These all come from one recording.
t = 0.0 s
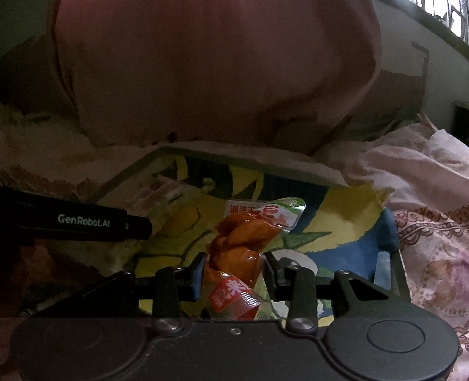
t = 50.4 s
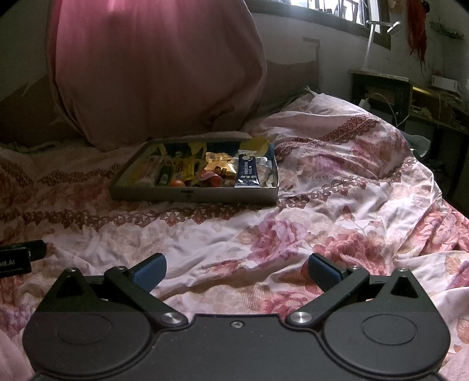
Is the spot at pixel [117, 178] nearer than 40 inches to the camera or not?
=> yes
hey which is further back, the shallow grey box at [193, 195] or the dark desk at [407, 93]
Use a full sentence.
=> Of the shallow grey box at [193, 195] and the dark desk at [407, 93], the more remote from the camera is the dark desk.
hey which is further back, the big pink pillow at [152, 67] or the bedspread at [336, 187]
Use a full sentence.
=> Of the big pink pillow at [152, 67] and the bedspread at [336, 187], the one with the larger depth is the big pink pillow.
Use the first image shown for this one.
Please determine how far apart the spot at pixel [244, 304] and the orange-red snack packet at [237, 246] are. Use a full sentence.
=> The direct distance between the spot at pixel [244, 304] and the orange-red snack packet at [237, 246] works out to 1.7 inches.
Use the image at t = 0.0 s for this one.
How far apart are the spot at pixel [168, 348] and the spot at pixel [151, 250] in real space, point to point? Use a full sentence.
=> The Euclidean distance from the spot at pixel [168, 348] to the spot at pixel [151, 250] measures 7.8 inches.
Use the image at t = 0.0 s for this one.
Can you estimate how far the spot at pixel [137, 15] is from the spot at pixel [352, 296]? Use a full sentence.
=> The distance of the spot at pixel [352, 296] from the spot at pixel [137, 15] is about 26.1 inches.
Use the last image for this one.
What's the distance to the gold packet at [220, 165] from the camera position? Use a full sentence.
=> From the lens, the gold packet at [220, 165] is about 16.9 inches away.
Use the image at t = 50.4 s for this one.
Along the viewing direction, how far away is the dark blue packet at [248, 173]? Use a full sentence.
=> The camera sees the dark blue packet at [248, 173] at a depth of 16.7 inches.
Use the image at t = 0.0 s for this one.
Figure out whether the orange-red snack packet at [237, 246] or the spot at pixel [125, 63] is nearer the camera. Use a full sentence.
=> In the depth comparison of the spot at pixel [125, 63] and the orange-red snack packet at [237, 246], the closer one is the orange-red snack packet at [237, 246].
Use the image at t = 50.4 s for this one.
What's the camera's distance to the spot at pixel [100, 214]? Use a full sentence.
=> Looking through the camera, the spot at pixel [100, 214] is about 15.0 inches away.
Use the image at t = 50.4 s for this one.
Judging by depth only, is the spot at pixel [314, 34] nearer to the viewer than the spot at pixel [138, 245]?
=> no
